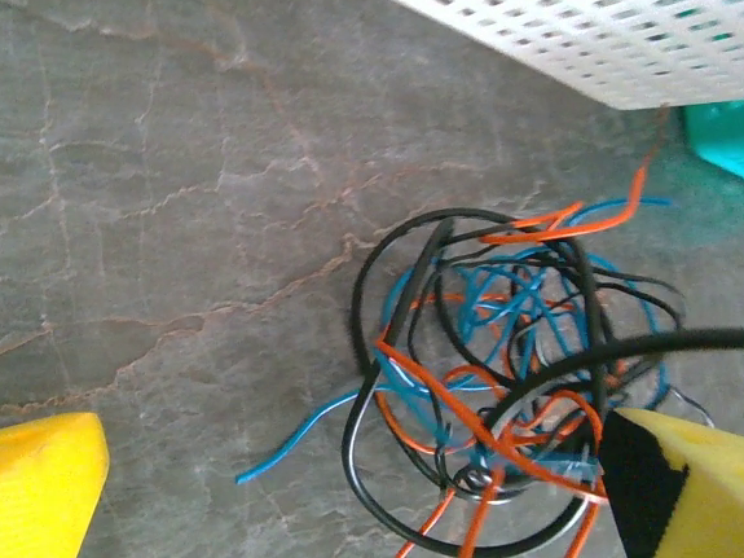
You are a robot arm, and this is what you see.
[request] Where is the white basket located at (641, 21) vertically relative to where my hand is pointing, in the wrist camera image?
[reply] 67 millimeters up
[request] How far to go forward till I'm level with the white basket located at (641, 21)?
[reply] roughly 113 millimeters
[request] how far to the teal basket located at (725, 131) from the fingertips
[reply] roughly 307 millimeters
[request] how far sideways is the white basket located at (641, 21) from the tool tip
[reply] 94 millimeters right
